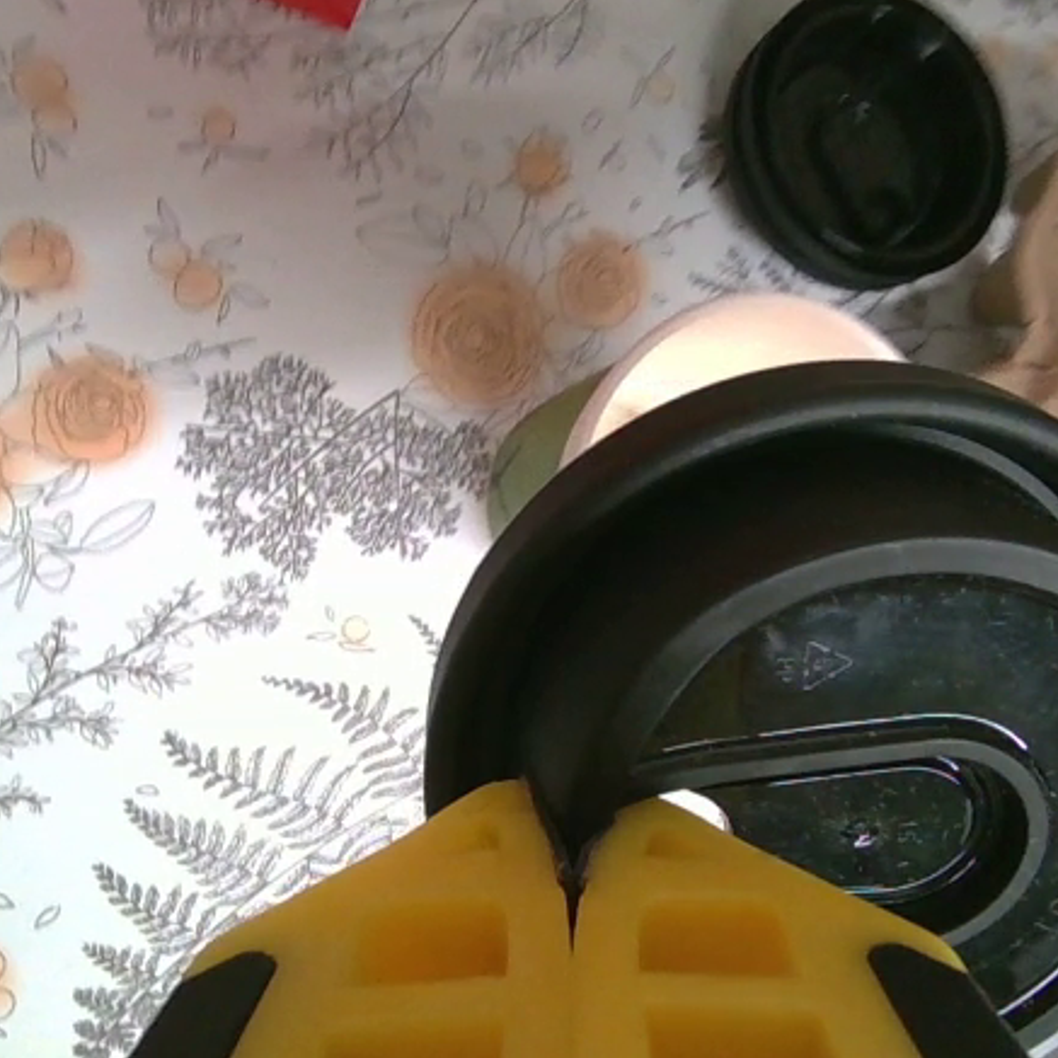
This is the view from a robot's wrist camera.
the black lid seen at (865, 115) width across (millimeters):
88
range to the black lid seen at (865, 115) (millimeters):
297
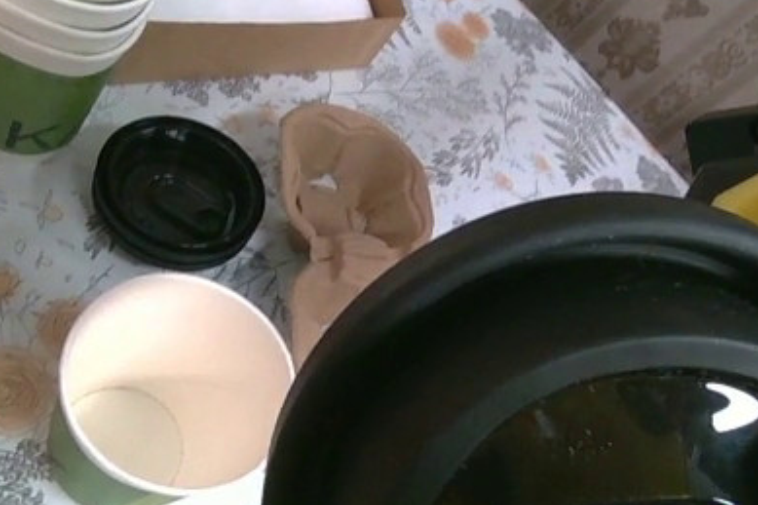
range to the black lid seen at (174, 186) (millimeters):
425
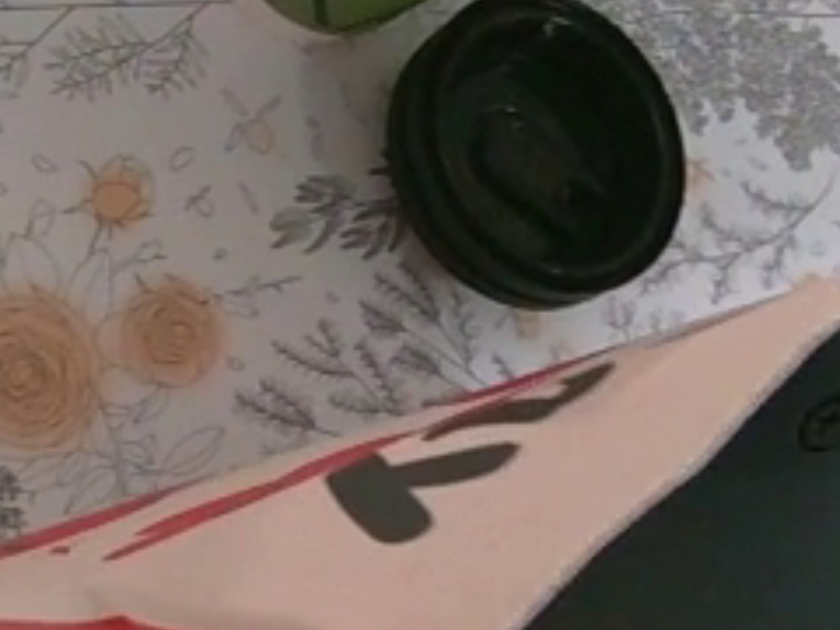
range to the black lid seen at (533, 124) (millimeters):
402
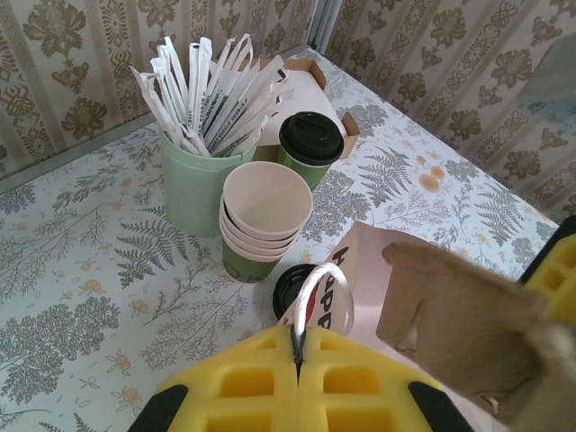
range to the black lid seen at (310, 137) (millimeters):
455
